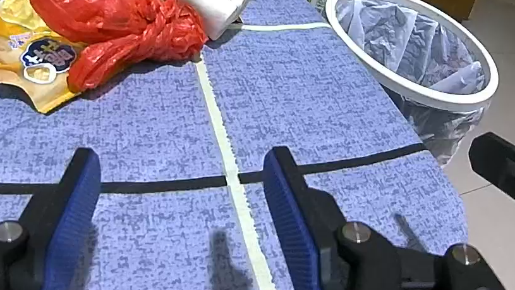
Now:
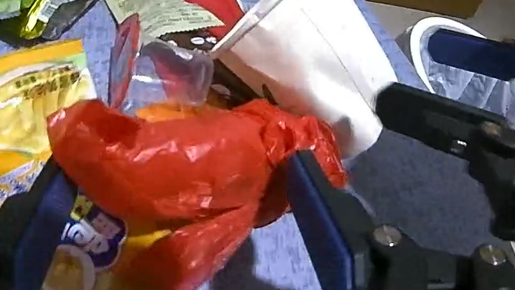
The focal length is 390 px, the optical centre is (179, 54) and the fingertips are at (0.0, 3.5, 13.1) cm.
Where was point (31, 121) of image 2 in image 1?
[30, 11]
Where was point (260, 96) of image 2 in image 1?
out of view
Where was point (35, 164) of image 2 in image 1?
[31, 34]
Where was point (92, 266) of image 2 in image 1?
[54, 70]
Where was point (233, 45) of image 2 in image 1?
out of view
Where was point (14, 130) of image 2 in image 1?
[20, 15]
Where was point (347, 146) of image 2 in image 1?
[212, 25]
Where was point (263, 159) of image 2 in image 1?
[133, 9]
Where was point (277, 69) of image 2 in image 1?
out of view
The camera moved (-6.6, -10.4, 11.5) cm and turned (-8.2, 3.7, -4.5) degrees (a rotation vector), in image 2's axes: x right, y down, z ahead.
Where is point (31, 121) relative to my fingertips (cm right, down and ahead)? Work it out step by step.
Same point in image 1: (30, 11)
Lens distortion: small
With the camera's turn undone = (30, 11) rotated by (8.2, -3.7, 4.5) degrees = (2, -62)
Parallax in y = -62 − 121 = -183 px
Pixels from centre = -62 − 54 = -116 px
Depth = (focal length × move down − pixels from centre × move ahead) ÷ parallax = (390 × (-10.4) − (-116) × 11.5) ÷ (-183) = (-4056 − (-1334)) ÷ (-183) = -2722 ÷ (-183) = 14.9 cm
Right of the camera ≈ -6.1 cm
Down from the camera ≈ 2.8 cm
Offset = (right, down, depth) − fingertips = (-6.1, 2.8, 14.9) − (0.0, 3.5, 13.1) = (-6.1, -0.7, 1.8) cm
Between the fingers? no
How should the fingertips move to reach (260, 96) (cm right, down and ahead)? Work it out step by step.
Same point in image 1: out of view, so can't triangulate
Estimated depth ≈ 17.1 cm
Right of the camera = (x − centre x) × depth ÷ focal length = (260 − 179) × 17.1 ÷ 390 = 3.6 cm
Down from the camera = (y − centre y) × depth ÷ focal length = (96 − 54) × 17.1 ÷ 390 = 1.8 cm
Offset = (right, down, depth) − fingertips = (3.6, 1.8, 17.1) − (0.0, 3.5, 13.1) = (3.6, -1.7, 4.0) cm
Between the fingers? no
